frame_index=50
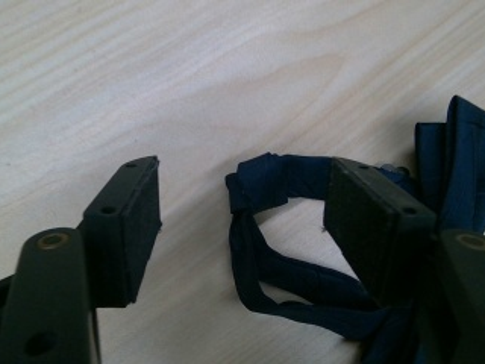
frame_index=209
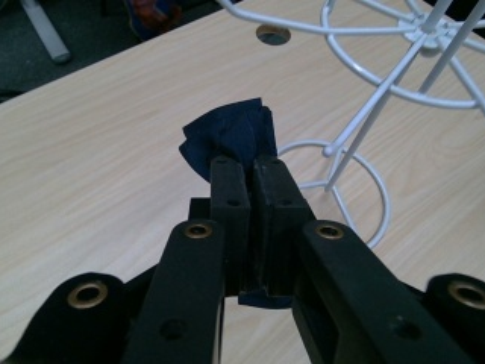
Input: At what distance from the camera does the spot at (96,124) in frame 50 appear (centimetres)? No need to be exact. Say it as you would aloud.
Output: thirteen centimetres
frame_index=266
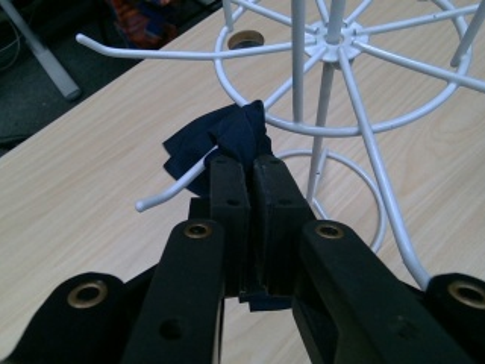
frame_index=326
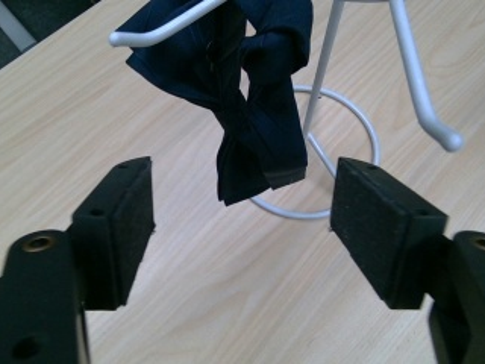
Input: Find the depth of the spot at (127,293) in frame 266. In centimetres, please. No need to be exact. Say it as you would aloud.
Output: seven centimetres
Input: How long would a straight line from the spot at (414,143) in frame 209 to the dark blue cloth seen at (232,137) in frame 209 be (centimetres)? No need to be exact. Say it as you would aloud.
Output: thirty-four centimetres
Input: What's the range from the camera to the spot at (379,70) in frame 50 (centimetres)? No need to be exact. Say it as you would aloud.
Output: fifteen centimetres
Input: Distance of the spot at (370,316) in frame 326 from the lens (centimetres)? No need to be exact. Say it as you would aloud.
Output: twenty-five centimetres
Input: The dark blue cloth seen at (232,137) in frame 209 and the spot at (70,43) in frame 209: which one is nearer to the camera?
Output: the dark blue cloth seen at (232,137) in frame 209
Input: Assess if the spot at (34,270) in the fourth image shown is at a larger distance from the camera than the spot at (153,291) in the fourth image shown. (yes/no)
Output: no
